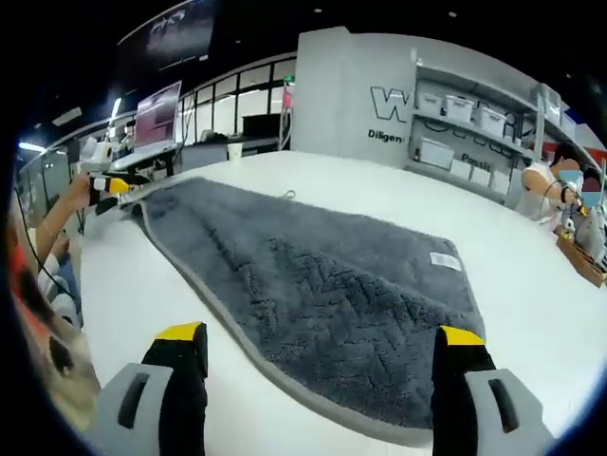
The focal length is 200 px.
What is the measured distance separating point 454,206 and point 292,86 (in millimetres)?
2889

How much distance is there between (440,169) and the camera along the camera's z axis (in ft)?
5.698

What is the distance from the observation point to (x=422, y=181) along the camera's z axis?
758 mm

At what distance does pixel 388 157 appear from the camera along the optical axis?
2.399m

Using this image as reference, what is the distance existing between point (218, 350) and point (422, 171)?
2.573 m

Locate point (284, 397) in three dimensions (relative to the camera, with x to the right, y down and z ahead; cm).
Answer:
(-2.1, 11.4, 10.8)

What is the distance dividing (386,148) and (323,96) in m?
1.139

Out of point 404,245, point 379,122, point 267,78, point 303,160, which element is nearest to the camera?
point 404,245

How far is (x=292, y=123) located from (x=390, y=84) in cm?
151.2

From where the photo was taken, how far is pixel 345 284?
190 mm

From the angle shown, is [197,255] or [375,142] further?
[375,142]

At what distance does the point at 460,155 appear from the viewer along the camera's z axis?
1.883 metres

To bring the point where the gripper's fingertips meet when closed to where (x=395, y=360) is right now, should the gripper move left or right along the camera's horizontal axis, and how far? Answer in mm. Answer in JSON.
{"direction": "right", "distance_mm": 53}

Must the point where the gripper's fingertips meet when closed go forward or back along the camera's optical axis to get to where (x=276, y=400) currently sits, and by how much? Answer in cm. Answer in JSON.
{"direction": "back", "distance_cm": 2.2}

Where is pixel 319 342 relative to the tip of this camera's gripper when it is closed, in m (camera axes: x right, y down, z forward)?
(-0.007, 0.028, 0.015)

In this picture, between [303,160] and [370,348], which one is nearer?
[370,348]

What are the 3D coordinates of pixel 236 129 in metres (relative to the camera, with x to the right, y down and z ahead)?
(-1.787, -2.488, 3.968)

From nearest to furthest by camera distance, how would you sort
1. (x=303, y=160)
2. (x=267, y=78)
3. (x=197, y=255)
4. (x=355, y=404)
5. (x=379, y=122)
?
(x=355, y=404) → (x=197, y=255) → (x=303, y=160) → (x=379, y=122) → (x=267, y=78)

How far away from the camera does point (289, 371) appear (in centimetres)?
12.0

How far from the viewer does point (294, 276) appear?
0.209m

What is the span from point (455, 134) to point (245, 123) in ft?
12.273

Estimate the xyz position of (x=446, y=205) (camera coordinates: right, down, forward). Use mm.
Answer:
(401, -93, 507)

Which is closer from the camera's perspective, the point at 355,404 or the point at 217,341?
the point at 355,404

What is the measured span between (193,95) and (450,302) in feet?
22.699

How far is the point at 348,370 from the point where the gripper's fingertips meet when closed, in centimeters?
4.5

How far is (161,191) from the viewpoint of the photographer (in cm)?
43.4

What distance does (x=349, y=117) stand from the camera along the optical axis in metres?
2.375
